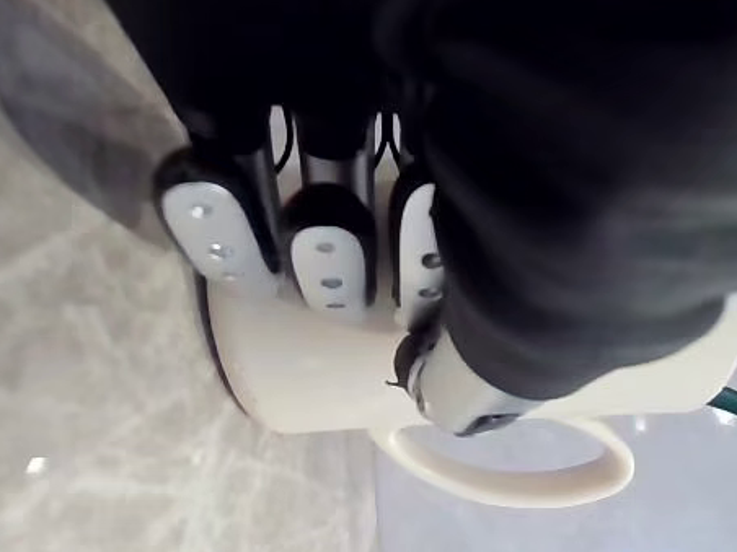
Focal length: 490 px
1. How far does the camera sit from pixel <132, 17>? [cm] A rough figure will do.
7 centimetres
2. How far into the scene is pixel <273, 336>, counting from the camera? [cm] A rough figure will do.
13 centimetres
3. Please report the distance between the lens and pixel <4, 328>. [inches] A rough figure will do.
3 inches
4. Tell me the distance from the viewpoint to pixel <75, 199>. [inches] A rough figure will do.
4 inches
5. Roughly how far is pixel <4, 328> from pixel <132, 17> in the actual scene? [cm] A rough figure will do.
5 centimetres
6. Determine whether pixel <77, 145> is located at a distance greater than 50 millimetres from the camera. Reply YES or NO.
YES
